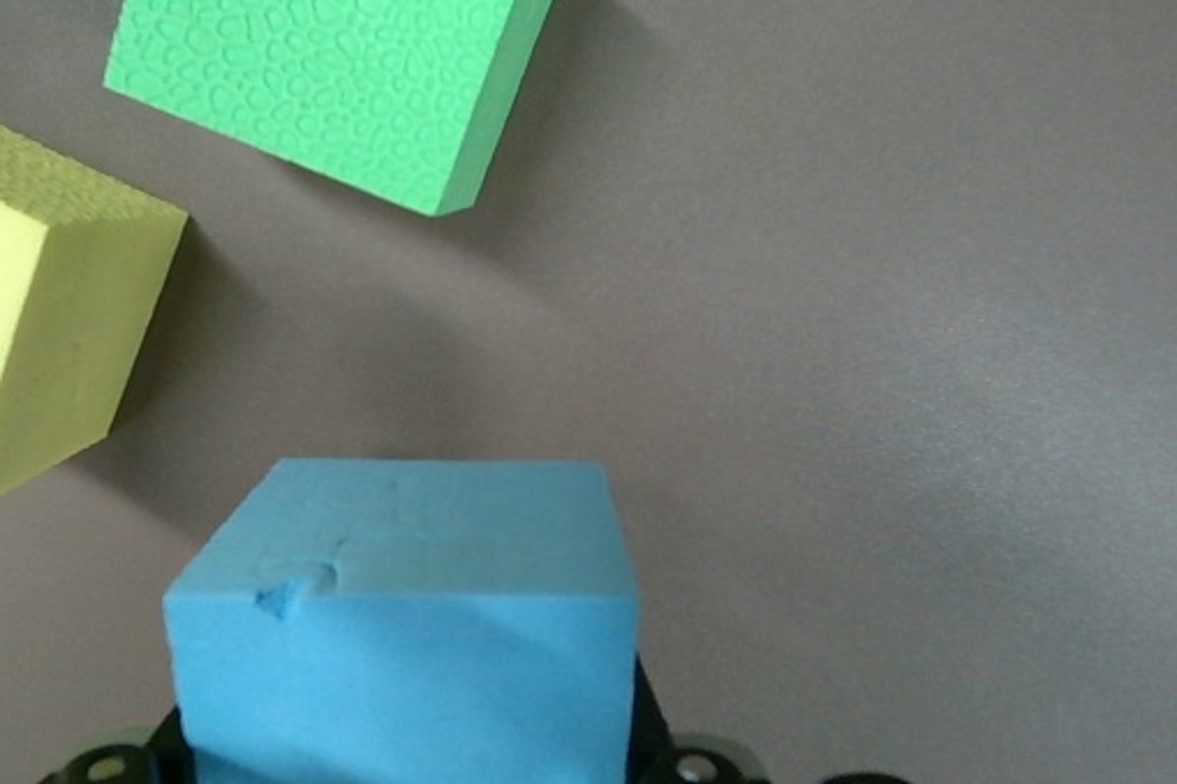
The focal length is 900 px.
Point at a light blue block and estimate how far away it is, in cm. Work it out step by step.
Position in the image: (401, 637)
Opposite edges: (179, 690), (630, 690)
Size in pixels = 630 − 179 = 451 px
Real size ≈ 5.9 cm
Distance = focal length × real size ÷ size in pixels = 900 × 5.9 ÷ 451 = 11.8 cm
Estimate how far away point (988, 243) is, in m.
0.20
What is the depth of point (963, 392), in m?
0.21
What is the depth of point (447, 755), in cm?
11.5
